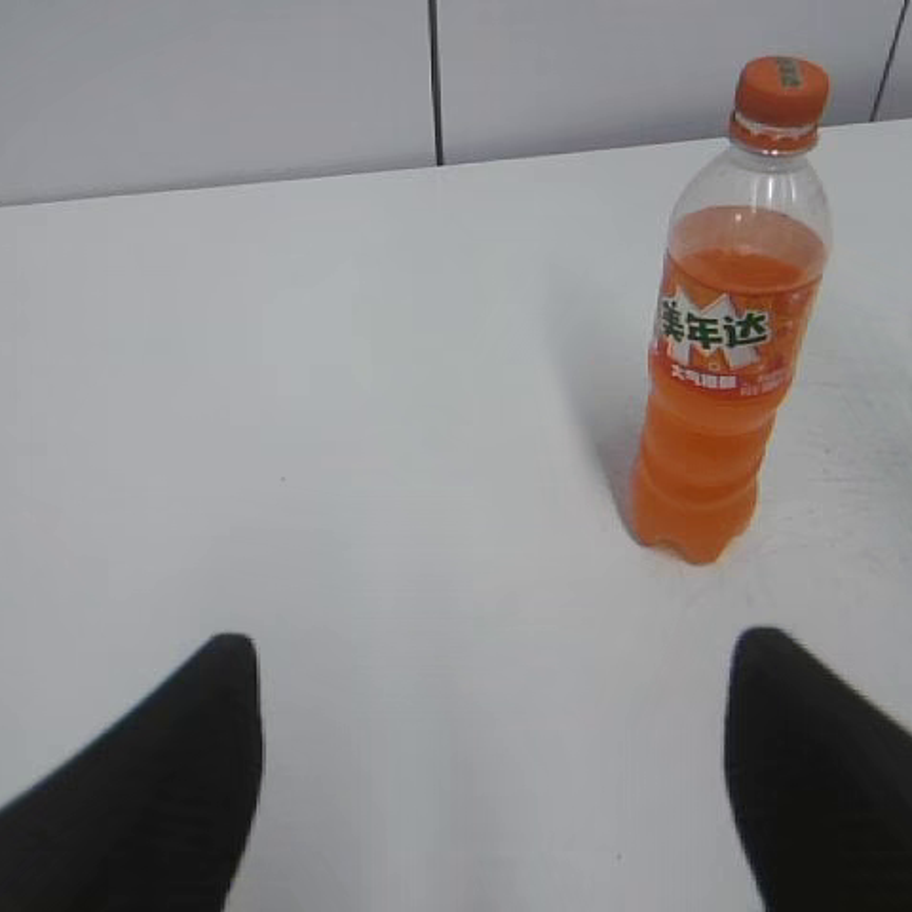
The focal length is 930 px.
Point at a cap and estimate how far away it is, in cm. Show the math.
Pixel: (781, 90)
Edges: (767, 152), (791, 58)
Span in pixels = √((791 - 767)² + (152 - 58)²) = 97 px
Real span ≈ 3.3 cm
Distance = focal length · real span / span in pixels = 930 · 3.3 / 97 = 31.6 cm
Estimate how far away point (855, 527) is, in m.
0.47
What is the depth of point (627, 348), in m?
0.58
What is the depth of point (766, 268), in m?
0.34
